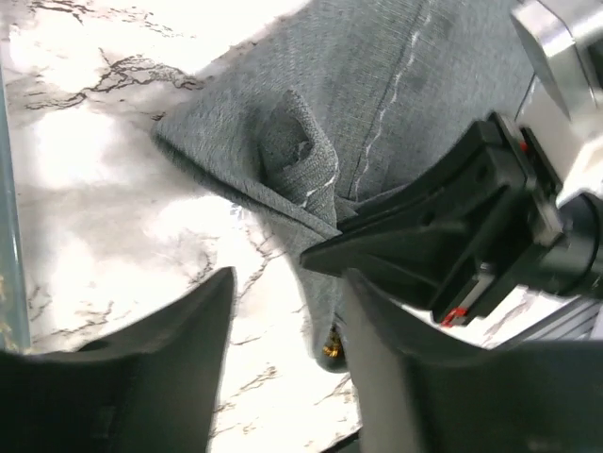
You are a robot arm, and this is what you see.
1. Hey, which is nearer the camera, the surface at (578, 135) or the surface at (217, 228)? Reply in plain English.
It's the surface at (578, 135).
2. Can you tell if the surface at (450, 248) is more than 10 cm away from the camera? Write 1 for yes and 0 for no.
1
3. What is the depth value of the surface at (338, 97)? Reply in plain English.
It's 21.8 cm away.
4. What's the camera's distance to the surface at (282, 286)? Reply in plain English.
That's 24.0 cm.
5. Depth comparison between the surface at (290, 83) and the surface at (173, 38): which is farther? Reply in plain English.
The surface at (290, 83), by depth.
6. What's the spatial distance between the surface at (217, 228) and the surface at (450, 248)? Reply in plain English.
approx 12.4 cm
